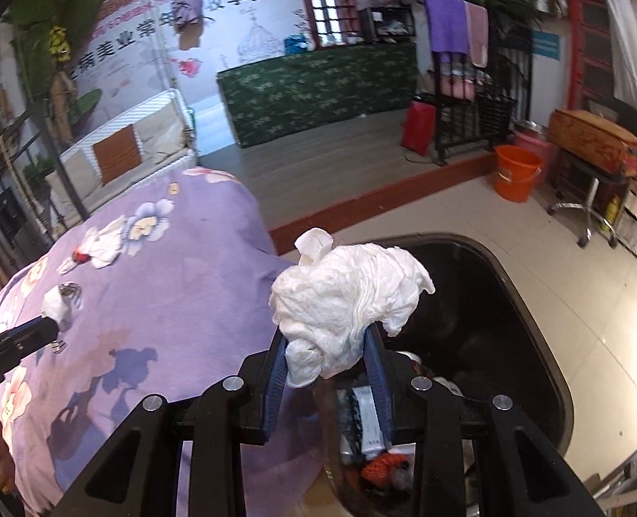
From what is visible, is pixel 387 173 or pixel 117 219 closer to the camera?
pixel 117 219

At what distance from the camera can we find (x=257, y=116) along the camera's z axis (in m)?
2.160

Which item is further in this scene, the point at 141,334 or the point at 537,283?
the point at 537,283

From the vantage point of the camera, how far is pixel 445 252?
32.5cm

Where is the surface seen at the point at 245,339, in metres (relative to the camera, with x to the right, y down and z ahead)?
(-0.065, 0.071, 0.229)

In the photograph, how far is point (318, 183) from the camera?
1509 mm

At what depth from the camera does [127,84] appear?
1.798 meters

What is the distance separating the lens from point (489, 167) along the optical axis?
5.090 ft

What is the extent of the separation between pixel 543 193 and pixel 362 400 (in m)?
1.801

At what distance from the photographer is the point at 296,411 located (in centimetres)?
21.2

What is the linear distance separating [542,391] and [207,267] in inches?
14.20

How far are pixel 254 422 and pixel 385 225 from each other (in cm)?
135.0

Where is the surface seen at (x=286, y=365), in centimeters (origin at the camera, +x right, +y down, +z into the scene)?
(-1.3, 4.2, 10.1)

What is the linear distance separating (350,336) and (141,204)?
0.546 m

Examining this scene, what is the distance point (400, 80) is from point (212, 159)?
6.724ft

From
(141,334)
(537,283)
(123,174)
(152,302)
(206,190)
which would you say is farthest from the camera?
(123,174)

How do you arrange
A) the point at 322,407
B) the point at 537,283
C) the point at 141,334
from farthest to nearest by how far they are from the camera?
1. the point at 537,283
2. the point at 141,334
3. the point at 322,407

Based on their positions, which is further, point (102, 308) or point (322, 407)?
point (102, 308)

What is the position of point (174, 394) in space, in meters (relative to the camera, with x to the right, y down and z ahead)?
(-0.119, 0.110, 0.182)

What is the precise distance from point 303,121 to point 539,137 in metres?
1.962

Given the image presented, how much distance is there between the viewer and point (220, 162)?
2.202 metres

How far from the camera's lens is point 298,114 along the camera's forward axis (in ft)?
7.402

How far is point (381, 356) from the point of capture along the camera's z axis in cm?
8.9
